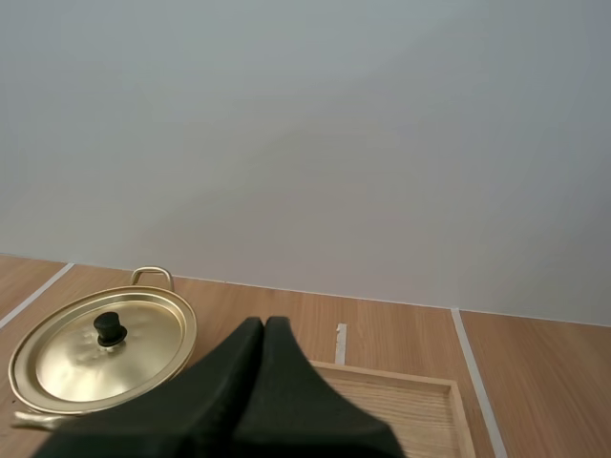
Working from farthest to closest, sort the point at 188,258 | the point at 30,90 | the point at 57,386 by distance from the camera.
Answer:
1. the point at 188,258
2. the point at 30,90
3. the point at 57,386

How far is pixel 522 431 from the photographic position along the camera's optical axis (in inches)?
15.10

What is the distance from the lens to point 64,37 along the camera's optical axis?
1.349 feet

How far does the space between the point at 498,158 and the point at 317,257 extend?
0.26 m

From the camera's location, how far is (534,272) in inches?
19.44

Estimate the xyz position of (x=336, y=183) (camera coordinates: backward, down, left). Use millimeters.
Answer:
(-463, -62, -36)

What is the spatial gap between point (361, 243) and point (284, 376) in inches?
17.24

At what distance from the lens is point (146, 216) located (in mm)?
533

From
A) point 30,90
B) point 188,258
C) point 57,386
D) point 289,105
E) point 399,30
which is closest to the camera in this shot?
point 57,386

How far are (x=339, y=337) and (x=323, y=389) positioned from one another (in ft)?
1.43

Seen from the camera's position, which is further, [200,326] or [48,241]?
[48,241]

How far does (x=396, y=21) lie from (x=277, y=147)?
0.18 metres

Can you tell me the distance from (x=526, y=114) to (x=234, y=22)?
1.055 feet

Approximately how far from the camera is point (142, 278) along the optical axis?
584 mm

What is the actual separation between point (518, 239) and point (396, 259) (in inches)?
6.13

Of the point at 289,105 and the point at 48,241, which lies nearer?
the point at 289,105

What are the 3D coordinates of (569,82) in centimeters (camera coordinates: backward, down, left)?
(-36.7, -15.1, -26.2)

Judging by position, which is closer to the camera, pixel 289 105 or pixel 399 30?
pixel 399 30

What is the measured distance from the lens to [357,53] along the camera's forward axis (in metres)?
0.38

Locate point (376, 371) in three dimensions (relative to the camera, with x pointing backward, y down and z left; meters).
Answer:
(-0.416, 0.157, -0.077)

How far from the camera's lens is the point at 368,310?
0.54 m

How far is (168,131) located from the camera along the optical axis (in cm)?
45.6

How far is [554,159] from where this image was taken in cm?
41.1
